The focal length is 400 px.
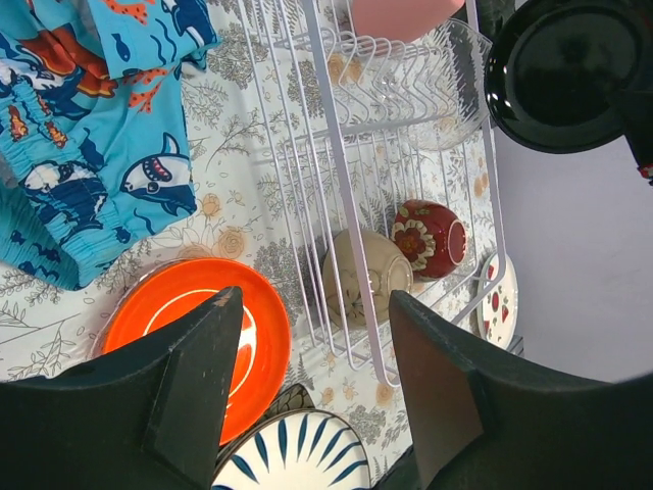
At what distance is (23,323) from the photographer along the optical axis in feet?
0.81

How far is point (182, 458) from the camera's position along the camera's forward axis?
8.7cm

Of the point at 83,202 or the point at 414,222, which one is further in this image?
the point at 414,222

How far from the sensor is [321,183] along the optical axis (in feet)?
1.47

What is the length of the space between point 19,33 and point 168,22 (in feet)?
0.27

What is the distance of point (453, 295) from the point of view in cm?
68.7

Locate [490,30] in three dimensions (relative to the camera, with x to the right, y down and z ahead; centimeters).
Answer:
(27.7, -35.2, 63.8)

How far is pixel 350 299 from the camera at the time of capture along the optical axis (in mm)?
393

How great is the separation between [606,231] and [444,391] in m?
0.88

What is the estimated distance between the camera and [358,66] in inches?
19.64

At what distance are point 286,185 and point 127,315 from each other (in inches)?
7.92

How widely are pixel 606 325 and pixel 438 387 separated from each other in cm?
92.7

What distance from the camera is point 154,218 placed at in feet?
0.90

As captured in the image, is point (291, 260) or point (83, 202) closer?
point (83, 202)

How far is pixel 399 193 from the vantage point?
0.56 meters

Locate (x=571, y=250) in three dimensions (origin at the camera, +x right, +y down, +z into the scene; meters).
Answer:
(0.525, 0.004, 0.822)

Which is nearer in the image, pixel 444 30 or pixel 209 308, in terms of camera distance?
pixel 209 308

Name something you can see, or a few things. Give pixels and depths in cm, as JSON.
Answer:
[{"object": "pink cup", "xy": [393, 15], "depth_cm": 41.8}]
